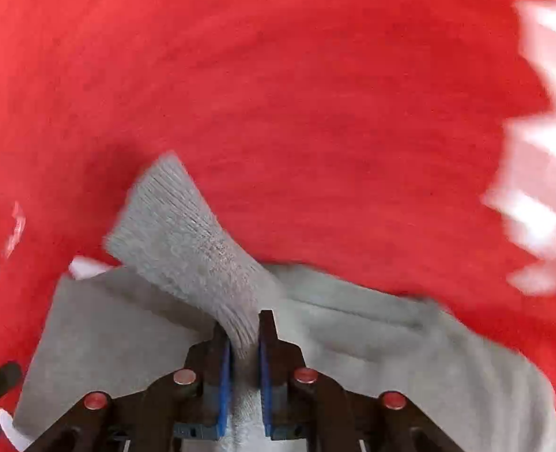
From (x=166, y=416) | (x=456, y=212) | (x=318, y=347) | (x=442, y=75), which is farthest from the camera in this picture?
(x=318, y=347)

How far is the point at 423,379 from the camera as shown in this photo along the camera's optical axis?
0.162 metres

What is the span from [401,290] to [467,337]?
0.073 meters

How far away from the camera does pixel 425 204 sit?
126 mm

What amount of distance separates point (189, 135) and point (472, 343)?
0.231m

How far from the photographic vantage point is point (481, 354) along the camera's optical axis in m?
0.165

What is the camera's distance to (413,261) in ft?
0.508

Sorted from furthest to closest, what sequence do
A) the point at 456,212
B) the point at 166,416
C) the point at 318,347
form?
the point at 318,347, the point at 456,212, the point at 166,416

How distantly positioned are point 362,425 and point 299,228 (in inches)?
4.29

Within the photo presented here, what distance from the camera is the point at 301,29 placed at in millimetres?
87

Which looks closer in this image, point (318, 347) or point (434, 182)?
point (434, 182)

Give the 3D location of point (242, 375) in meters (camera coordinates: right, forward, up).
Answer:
(-0.012, 0.096, -0.054)

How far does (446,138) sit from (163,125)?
125 millimetres

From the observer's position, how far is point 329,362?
0.168m

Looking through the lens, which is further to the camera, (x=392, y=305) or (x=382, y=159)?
(x=392, y=305)

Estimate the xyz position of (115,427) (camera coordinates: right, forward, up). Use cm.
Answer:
(-4.0, 5.3, -5.1)

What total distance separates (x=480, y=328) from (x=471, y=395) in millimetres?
56

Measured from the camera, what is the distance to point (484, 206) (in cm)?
11.6

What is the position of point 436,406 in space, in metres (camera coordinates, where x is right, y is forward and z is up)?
(0.112, 0.150, -0.117)

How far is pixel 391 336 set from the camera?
0.179m

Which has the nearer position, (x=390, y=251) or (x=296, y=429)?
(x=296, y=429)

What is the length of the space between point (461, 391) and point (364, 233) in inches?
5.57

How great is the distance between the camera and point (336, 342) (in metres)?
0.179
